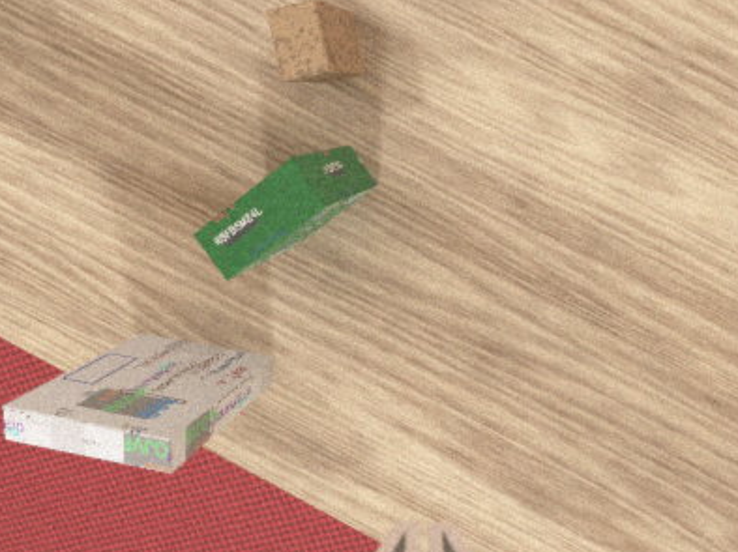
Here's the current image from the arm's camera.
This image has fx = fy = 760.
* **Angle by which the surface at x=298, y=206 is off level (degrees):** 0°
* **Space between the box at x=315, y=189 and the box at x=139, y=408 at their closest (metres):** 0.065 m
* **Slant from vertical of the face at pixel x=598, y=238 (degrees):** 90°
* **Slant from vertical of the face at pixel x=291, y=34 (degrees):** 90°
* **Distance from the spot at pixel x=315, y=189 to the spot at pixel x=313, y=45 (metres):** 0.062 m
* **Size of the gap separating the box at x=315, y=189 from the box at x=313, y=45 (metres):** 0.031 m
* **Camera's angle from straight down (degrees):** 21°
